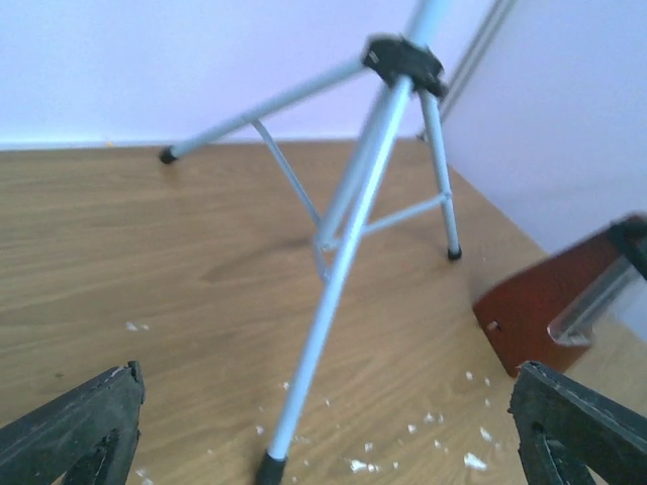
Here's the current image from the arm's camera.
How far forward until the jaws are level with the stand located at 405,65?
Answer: 23.7 centimetres in the pointing direction.
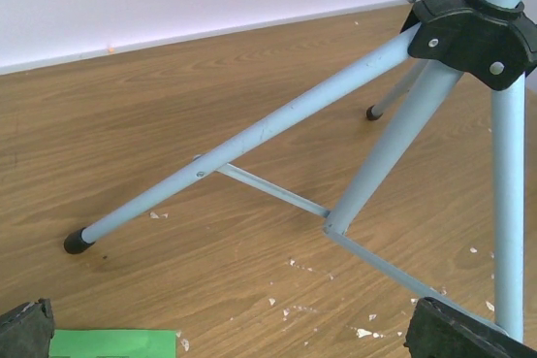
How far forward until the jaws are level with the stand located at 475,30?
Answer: 12.1 centimetres in the pointing direction.
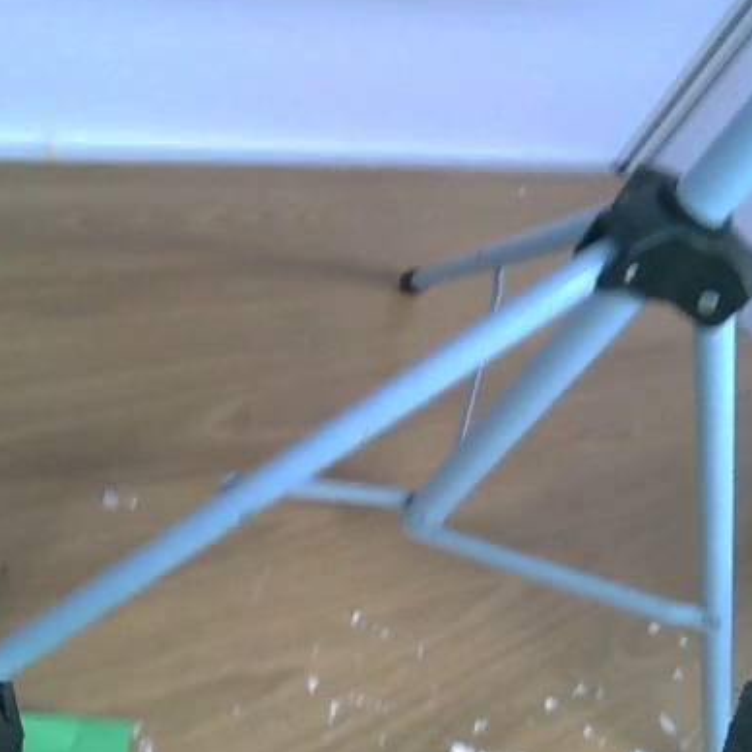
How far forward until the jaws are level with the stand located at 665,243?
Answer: 17.0 centimetres in the pointing direction.
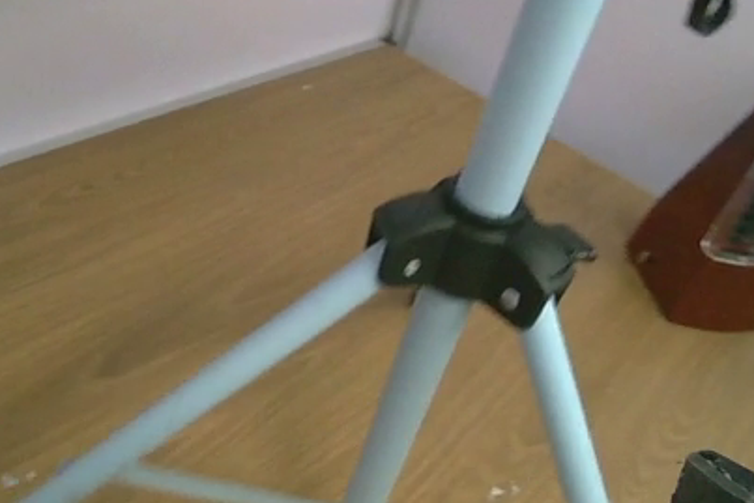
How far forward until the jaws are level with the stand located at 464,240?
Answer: 12.6 centimetres in the pointing direction.
